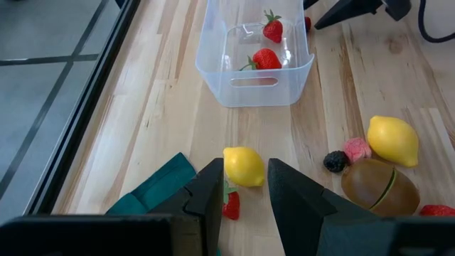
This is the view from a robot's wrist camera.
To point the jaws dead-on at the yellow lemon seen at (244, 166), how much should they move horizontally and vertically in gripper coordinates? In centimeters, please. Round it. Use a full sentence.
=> Aligning the claw with the yellow lemon seen at (244, 166) in the end effector's frame takes 1 centimeter to the right and 7 centimeters down.
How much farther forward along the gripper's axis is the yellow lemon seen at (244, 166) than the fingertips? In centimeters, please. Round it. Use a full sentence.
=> The forward offset of the yellow lemon seen at (244, 166) from the gripper's fingertips along the tool axis is 13 centimeters.
